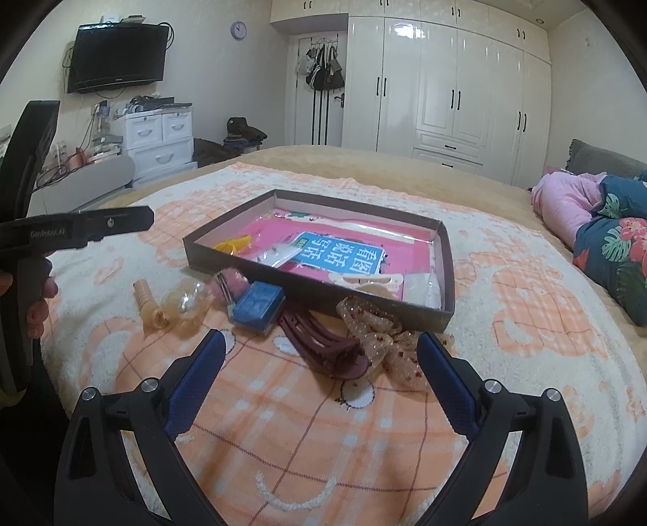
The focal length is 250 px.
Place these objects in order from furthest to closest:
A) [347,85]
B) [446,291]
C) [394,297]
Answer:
[347,85]
[394,297]
[446,291]

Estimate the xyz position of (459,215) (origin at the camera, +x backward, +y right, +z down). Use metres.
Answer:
(-0.502, 0.319, -0.116)

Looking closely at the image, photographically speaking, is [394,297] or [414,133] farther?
[414,133]

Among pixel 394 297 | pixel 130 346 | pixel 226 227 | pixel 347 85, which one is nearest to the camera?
pixel 130 346

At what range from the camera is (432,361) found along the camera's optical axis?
9.0 centimetres

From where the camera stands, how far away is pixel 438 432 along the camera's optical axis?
4.87 inches

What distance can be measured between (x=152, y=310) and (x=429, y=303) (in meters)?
0.256

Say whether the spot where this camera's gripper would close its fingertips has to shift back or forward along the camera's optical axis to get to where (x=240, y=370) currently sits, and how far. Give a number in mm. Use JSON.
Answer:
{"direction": "forward", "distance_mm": 35}

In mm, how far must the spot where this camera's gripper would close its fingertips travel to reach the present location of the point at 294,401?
60

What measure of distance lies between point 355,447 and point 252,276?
0.177 metres

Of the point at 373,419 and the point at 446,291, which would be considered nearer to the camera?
the point at 373,419

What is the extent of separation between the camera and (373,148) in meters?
2.407

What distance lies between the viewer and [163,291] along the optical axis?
230 millimetres

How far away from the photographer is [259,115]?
2.481 metres

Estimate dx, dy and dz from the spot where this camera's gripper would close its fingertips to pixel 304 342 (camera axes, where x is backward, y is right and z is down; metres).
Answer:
(-0.061, -0.014, 0.024)

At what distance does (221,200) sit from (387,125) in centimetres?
237.6

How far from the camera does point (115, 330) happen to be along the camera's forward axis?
171 mm

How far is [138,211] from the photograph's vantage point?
13.5 centimetres

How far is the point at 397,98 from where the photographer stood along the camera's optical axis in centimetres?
203.9

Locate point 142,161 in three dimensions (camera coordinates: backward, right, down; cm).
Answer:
(-110.0, -106.4, -62.2)

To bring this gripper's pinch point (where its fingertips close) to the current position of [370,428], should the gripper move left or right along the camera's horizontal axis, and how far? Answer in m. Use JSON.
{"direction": "right", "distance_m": 0.030}

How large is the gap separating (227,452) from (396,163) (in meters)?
1.290

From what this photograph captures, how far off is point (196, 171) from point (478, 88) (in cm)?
265.0

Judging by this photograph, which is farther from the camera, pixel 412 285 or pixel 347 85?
pixel 347 85

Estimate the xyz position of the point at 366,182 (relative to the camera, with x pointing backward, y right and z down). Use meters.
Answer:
(-0.683, 0.131, -0.242)

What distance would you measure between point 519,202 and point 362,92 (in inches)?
80.97

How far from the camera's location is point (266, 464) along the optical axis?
106 mm
